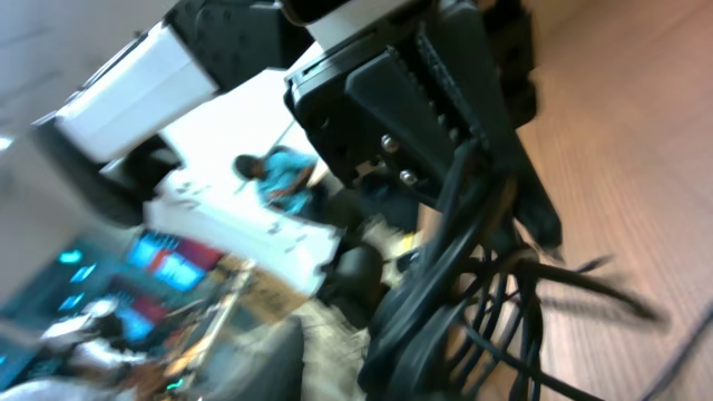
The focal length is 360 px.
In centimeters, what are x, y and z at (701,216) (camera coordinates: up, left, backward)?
(-1.3, -27.5, -28.3)

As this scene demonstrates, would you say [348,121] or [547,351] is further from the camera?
[547,351]

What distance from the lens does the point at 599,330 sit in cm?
29.2

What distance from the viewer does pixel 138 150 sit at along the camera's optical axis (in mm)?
371

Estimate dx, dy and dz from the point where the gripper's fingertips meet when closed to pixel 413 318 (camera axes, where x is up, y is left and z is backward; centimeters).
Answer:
(0.9, -1.4, 1.5)

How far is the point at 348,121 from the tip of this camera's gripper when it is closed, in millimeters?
74

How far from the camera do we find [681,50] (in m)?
0.40

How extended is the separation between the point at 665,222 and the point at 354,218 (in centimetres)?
242.2

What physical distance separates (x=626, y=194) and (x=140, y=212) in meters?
0.48

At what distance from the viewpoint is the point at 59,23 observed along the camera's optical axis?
2.60 metres

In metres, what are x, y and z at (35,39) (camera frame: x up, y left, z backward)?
(1.171, 2.321, -2.618)

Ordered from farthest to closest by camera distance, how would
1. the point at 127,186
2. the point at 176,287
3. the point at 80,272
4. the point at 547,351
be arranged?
the point at 80,272 > the point at 176,287 > the point at 127,186 > the point at 547,351

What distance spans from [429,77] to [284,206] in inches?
105.18

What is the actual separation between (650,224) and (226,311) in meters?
1.62

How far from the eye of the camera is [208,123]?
2.86m

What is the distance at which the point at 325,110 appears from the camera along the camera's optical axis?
0.435ft

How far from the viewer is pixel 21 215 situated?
265.5cm

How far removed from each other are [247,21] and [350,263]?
0.851 feet

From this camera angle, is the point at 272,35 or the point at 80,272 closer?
the point at 272,35

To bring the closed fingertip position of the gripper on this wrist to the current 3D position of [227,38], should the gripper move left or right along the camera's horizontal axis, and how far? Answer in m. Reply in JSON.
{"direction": "left", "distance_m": 0.072}

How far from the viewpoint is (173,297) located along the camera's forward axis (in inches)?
73.10

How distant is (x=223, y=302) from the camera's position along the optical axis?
1691mm

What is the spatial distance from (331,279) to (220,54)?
23.3cm

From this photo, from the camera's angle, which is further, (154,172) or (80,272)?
(80,272)

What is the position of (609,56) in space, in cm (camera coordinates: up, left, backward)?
(20.0, -35.8, -49.7)

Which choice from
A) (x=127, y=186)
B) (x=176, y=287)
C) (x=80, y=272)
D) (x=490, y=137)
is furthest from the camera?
(x=80, y=272)

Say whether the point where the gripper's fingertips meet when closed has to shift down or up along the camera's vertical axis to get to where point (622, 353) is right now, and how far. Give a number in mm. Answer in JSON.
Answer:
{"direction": "down", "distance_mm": 81}
